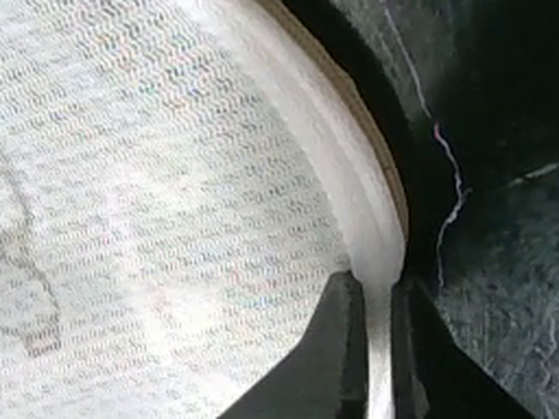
depth check: point (455, 81) vs point (171, 195), which is farther -> point (171, 195)
What's the length of the vector from point (557, 158) to point (280, 249), in cm? A rough figure will do. -> around 5cm
How far back from the lens is point (409, 210), in cm? A rough figure will do. -> around 14cm
For this image, determine the depth of point (223, 321). Answer in cm. A rough figure will do. -> around 17cm
Quick check: how far is point (409, 210) from point (223, 321), in cm? A rough figure will do. -> around 5cm
Can you tell how far point (557, 158) is from the camera, in cm? A rough figure will do. -> around 12cm
Point (280, 249) closer than 6cm to the lens? (yes/no) -> no
Can you tell how far point (557, 18) is from the camera, in cm? A rough figure will do. -> around 11cm
